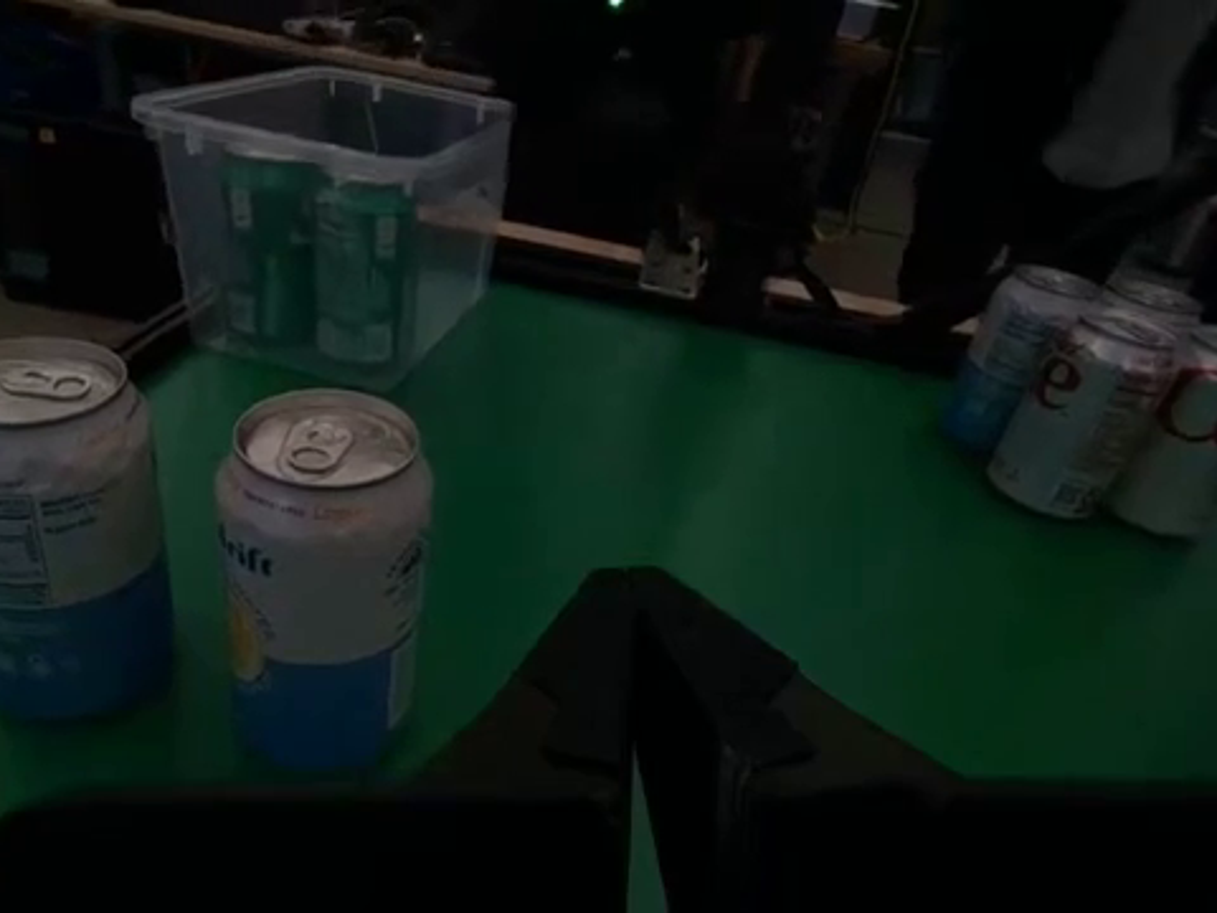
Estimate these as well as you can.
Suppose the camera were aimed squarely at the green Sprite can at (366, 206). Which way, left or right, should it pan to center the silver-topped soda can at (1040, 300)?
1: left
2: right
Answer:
2
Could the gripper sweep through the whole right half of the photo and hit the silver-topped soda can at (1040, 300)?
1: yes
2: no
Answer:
1
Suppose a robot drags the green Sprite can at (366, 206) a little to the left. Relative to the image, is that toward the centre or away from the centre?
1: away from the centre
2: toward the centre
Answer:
1
